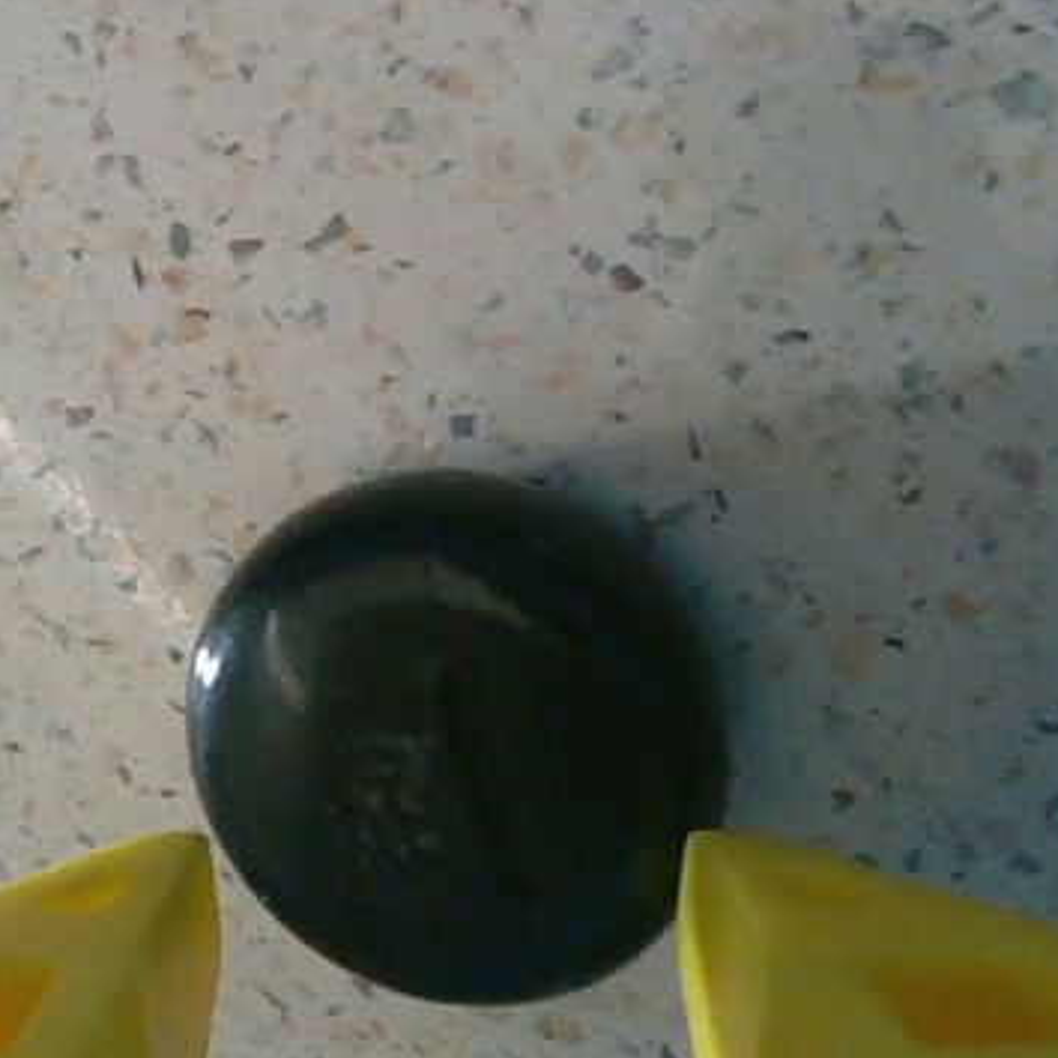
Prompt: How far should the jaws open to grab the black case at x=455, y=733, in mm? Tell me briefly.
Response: Edge to edge, the black case at x=455, y=733 spans 47 mm.

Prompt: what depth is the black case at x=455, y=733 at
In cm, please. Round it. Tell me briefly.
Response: The black case at x=455, y=733 has a depth from the camera of 9 cm.

